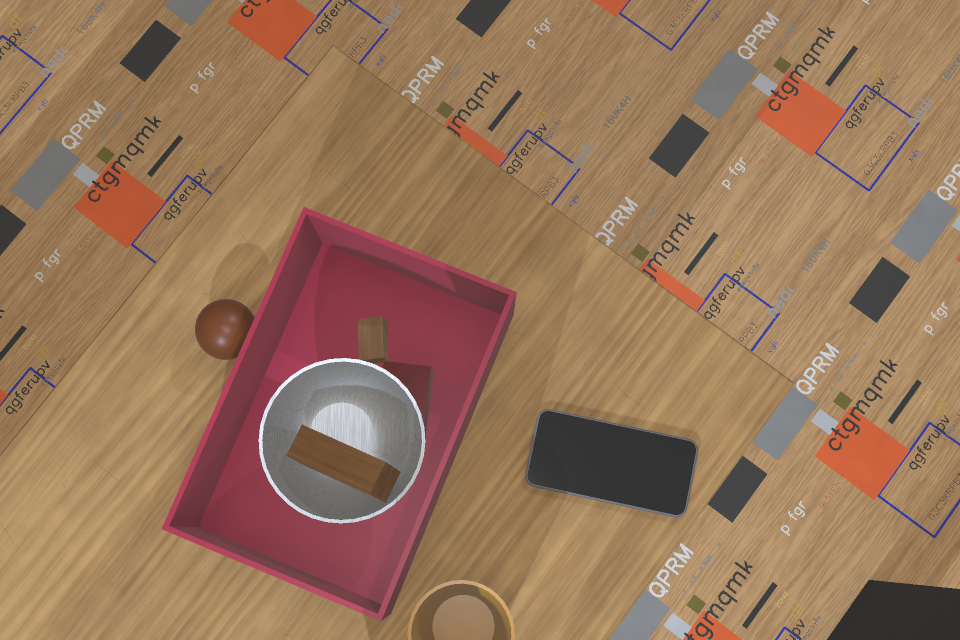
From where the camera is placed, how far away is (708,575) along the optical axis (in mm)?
2046

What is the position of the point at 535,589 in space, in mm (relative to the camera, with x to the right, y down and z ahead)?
(51, 248, 1245)

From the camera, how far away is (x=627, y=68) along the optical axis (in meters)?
2.18

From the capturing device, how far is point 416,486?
1257mm

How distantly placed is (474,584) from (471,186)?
39.0cm

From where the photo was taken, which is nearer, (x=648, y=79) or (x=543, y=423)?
(x=543, y=423)

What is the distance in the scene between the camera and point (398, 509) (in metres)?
1.25

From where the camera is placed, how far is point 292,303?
49.98 inches

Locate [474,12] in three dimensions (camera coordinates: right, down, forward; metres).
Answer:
(-0.009, -0.497, 2.192)

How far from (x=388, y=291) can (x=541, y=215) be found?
16.4cm

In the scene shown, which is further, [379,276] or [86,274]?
[86,274]

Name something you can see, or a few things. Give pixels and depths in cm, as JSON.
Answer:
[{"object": "ball", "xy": [223, 328], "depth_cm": 122.8}, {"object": "phone", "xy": [611, 463], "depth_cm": 125.5}]

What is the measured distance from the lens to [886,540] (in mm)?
2053

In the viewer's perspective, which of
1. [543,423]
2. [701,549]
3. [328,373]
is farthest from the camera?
[701,549]

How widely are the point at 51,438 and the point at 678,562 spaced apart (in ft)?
3.54

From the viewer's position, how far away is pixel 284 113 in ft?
4.33

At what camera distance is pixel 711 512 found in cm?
206.2

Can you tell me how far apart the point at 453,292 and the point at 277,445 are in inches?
8.70
